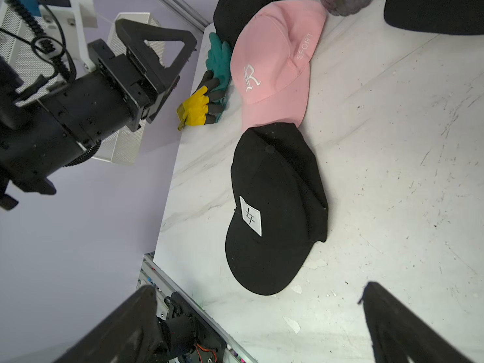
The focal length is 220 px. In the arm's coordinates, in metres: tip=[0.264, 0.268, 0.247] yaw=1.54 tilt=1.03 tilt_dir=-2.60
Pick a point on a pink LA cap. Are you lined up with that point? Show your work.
Pink LA cap: pixel (279, 38)
Going straight down, the gripper lands at: (391, 270)
Error right in the picture: about -0.098 m
Error up in the picture: about 0.346 m
Picture right, in the arm's axes = (cos(yaw), sin(yaw)) = (cos(1.54), sin(1.54)) = (0.031, 1.000)
Picture up, in the arm's axes = (-sin(yaw), cos(yaw)) = (-1.000, 0.031)
Move = error right * picture right + error up * picture up = -0.098 * (0.031, 1.000) + 0.346 * (-1.000, 0.031) = (-0.349, -0.087) m
New position = tip + move = (0.264, 0.268) + (-0.349, -0.087) = (-0.085, 0.181) m
Length of the move = sqrt((-0.349)^2 + (-0.087)^2) = 0.360 m
Lined up (within 0.02 m)? 0.360 >= 0.02, so no
